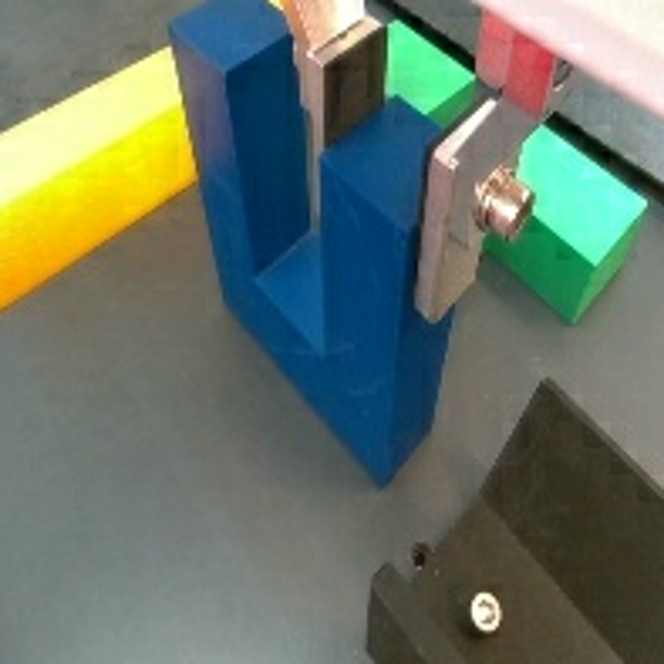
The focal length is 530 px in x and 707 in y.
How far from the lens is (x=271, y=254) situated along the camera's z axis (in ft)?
0.73

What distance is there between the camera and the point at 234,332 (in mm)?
236

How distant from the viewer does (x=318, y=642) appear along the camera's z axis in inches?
6.82

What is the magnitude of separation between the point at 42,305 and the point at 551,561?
0.23m

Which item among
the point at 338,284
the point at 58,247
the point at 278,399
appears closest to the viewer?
the point at 338,284

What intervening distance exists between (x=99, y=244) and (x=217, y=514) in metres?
0.13

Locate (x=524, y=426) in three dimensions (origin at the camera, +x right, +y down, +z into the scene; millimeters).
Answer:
(67, 25, 179)

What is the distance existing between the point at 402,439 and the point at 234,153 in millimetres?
99

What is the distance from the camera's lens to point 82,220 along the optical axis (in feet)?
0.83

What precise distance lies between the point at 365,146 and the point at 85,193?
0.16m

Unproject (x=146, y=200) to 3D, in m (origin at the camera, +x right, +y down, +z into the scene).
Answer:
(-0.093, -0.050, 0.271)

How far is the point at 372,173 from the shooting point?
0.14 metres

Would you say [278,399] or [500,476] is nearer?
[500,476]

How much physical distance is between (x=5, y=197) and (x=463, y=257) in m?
0.20

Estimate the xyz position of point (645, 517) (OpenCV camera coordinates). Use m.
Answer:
(0.097, 0.043, 0.157)

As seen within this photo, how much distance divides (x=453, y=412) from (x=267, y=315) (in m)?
0.08

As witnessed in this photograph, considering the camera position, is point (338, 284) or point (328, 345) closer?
point (338, 284)

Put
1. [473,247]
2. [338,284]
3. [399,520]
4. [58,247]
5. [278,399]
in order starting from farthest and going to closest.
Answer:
[58,247], [278,399], [399,520], [338,284], [473,247]

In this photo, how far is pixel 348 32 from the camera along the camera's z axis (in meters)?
0.14

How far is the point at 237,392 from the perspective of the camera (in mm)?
221

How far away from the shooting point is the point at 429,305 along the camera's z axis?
14.1 centimetres

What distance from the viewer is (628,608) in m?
0.16

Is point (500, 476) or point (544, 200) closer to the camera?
point (500, 476)
